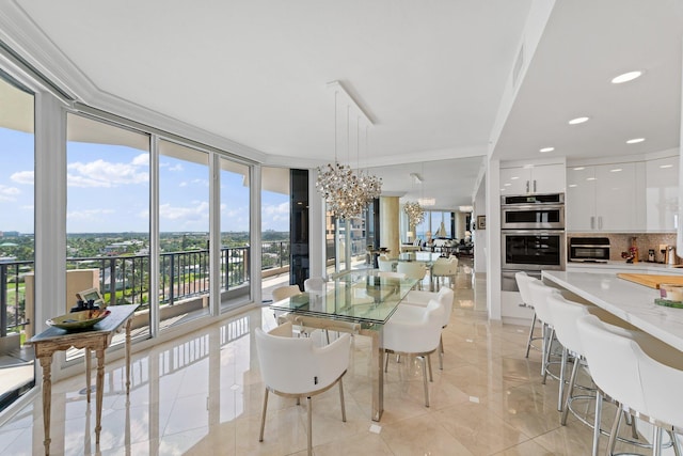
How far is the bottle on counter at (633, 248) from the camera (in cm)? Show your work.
Endpoints: (635, 236), (632, 263)
True size ≈ 38.5 cm
Apparent size = √((635 - 632)² + (263 - 236)²) = 27 px
Focal length ≈ 280 px
Depth = focal length · true size / apparent size = 280 · 38.5 / 27 = 399.3 cm
